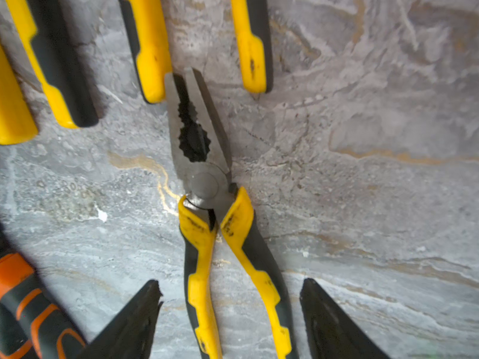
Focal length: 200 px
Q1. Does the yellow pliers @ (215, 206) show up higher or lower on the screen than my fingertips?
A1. Higher.

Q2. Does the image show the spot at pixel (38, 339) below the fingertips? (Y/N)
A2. Y.

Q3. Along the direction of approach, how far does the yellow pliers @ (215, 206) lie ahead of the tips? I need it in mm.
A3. 11 mm.

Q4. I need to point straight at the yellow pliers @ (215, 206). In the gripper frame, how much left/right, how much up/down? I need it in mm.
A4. 9 mm left, 38 mm up.

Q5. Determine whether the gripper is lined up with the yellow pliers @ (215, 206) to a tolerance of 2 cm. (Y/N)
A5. N

